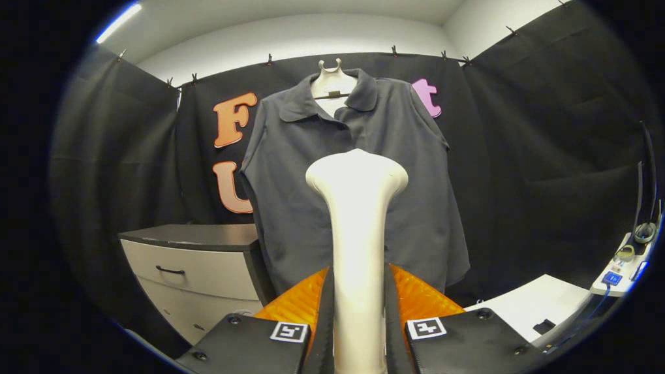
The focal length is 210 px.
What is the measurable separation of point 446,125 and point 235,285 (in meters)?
1.296

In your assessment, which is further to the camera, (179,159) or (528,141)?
(179,159)

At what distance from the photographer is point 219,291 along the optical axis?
0.407 m

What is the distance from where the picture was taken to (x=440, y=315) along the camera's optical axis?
2.79 inches

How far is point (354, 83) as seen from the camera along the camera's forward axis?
0.485 m

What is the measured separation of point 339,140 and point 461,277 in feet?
1.588

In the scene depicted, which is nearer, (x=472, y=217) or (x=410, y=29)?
(x=472, y=217)

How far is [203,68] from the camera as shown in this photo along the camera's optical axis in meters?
1.488

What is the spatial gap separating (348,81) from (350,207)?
1.560 feet

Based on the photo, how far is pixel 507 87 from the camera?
32.82 inches

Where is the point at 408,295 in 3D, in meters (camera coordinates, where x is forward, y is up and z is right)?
(0.095, -0.067, 0.039)

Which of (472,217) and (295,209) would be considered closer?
(295,209)

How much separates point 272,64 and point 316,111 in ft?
3.480

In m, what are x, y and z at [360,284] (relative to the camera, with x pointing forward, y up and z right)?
(0.111, -0.065, 0.015)

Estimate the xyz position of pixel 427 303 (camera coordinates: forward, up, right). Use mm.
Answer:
(84, -68, 45)

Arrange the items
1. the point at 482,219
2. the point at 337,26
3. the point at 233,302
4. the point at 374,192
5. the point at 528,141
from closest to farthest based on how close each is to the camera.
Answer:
the point at 374,192, the point at 233,302, the point at 528,141, the point at 482,219, the point at 337,26

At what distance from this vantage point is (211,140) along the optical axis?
1085mm

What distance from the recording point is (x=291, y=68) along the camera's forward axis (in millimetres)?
1139

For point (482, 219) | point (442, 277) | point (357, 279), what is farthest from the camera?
point (482, 219)

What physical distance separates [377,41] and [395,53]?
2.474 feet

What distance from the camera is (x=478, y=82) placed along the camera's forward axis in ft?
3.453

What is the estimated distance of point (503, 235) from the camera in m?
0.911

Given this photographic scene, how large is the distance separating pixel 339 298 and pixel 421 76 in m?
1.460
